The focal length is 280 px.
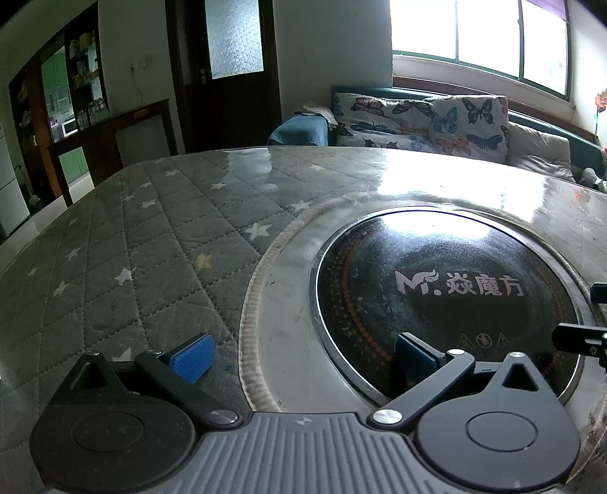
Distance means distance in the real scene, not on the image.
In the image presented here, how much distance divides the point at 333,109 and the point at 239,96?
0.906 m

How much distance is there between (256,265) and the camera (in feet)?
0.731

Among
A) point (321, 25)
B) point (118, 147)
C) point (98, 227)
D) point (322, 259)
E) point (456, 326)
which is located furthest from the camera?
point (118, 147)

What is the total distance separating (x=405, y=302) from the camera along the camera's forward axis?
0.188 m

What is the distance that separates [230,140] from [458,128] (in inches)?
70.94

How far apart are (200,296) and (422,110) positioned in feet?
5.799

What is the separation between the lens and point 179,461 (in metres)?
0.041

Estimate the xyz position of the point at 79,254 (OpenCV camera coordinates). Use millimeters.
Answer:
(-272, -15, 255)

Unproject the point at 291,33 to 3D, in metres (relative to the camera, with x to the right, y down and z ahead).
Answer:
(-0.101, -1.624, 1.464)

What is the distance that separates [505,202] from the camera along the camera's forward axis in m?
0.302

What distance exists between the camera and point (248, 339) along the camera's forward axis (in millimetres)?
166

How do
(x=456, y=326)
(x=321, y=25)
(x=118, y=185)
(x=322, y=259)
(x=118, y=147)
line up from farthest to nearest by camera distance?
(x=118, y=147), (x=321, y=25), (x=118, y=185), (x=322, y=259), (x=456, y=326)

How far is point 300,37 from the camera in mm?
1479

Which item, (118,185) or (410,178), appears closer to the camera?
(410,178)

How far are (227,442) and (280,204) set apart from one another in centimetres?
27.3

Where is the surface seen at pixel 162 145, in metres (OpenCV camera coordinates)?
(-1.290, -1.080, 2.115)

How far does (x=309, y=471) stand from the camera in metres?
0.042

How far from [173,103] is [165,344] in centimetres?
247.0

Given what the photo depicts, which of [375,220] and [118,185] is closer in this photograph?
[375,220]

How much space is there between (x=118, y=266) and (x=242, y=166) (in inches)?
10.04

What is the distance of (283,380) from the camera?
146mm

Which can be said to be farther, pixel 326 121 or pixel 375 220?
pixel 326 121

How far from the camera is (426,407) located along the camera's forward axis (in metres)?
0.063
